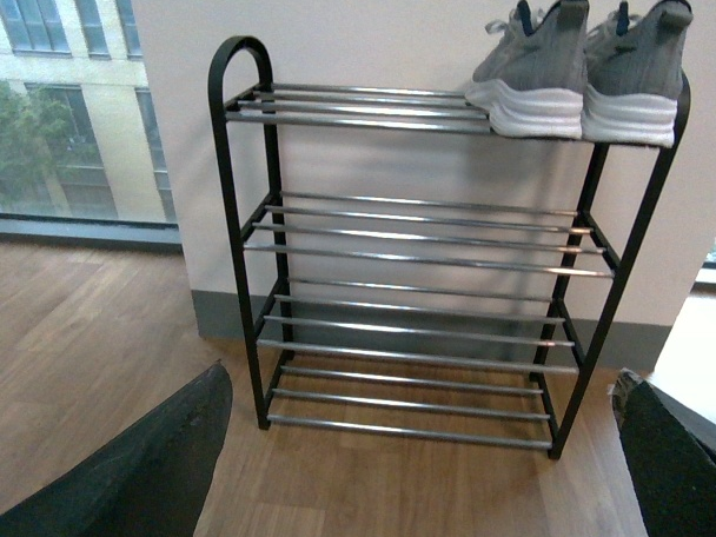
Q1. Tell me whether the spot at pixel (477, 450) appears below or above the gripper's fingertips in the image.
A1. Below

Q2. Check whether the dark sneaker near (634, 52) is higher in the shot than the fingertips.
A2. Yes

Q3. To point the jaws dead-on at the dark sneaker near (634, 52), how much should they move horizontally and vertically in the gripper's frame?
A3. 216mm to the right, 40mm up

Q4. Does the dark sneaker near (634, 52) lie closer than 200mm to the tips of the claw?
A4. No

